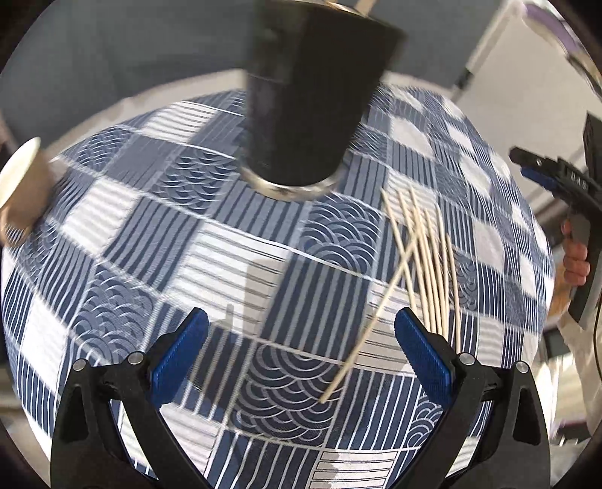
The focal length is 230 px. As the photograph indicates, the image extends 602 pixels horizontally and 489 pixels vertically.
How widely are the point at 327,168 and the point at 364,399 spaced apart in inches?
7.74

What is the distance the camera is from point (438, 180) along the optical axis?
27.9 centimetres

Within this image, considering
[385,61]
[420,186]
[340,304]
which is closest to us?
[385,61]

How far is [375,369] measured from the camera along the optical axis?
16.0cm

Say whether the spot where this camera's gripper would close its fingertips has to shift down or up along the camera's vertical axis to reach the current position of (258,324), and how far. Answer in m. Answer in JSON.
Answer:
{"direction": "down", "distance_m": 0.022}

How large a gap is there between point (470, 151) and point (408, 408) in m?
0.490

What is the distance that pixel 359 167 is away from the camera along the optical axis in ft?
0.816

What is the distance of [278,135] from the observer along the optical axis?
15.3 centimetres

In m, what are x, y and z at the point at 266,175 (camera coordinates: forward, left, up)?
(0.193, 0.030, 0.061)

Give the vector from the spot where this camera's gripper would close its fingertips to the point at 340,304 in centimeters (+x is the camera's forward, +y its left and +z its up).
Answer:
(4.7, -3.2, -1.2)

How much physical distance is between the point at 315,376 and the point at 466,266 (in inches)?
8.48

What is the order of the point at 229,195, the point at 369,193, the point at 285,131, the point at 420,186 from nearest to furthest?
the point at 285,131 → the point at 229,195 → the point at 369,193 → the point at 420,186

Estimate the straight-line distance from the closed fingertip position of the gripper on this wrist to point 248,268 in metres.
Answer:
0.061

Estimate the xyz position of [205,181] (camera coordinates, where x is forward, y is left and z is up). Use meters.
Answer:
(0.199, 0.089, 0.060)

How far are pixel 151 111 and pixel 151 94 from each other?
2.75 inches

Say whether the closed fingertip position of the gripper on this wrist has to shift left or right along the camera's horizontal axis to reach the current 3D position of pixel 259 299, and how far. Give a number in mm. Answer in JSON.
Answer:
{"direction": "left", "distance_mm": 30}

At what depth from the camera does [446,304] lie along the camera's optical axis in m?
0.195

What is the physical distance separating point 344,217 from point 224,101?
0.225m

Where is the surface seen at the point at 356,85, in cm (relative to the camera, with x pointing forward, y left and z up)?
(11.6, -3.5, 10.0)

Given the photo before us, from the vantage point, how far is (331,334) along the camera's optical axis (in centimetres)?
16.6

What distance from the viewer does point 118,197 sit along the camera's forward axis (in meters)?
0.172

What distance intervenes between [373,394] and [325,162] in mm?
195

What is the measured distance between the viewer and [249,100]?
0.467 feet

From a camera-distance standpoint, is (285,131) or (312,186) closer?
(285,131)

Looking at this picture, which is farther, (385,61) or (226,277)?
(226,277)

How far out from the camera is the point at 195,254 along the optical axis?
169 millimetres

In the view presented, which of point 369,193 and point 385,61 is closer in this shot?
point 385,61
